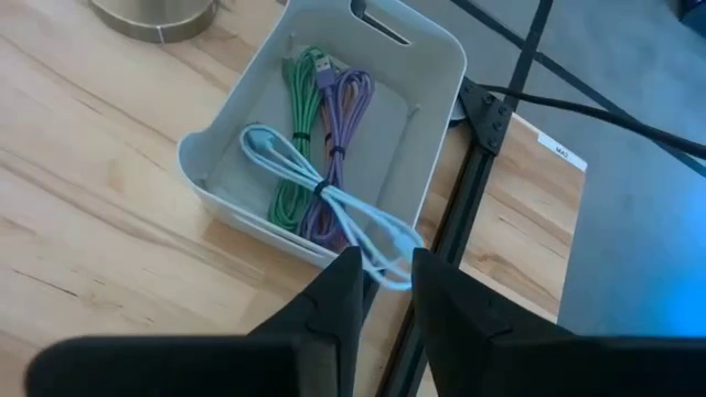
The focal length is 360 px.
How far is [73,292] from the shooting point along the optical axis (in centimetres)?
21.9

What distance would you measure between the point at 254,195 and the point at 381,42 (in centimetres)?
16.3

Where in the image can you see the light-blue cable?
[289,165]

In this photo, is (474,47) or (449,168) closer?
(449,168)

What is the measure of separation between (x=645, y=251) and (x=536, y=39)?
116.0 cm

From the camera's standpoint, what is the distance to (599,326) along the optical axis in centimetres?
144.2

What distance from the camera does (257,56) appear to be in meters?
0.241

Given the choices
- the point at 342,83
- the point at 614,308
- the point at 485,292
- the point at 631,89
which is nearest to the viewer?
the point at 485,292

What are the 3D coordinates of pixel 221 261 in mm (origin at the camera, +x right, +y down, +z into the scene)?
(-92, 42, 250)

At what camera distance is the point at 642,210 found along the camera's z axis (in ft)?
5.660

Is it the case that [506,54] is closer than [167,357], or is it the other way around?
[167,357]

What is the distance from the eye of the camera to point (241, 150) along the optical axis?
27.4 cm

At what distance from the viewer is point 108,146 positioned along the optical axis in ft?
0.818

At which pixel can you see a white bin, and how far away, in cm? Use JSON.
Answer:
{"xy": [436, 77], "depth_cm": 29.1}

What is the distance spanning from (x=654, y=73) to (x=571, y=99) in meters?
0.793

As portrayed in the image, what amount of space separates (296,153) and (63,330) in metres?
0.177

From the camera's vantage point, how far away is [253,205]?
0.265m

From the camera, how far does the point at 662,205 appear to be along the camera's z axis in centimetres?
178.0

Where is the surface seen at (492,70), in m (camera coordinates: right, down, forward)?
(0.647, -0.608, 1.657)
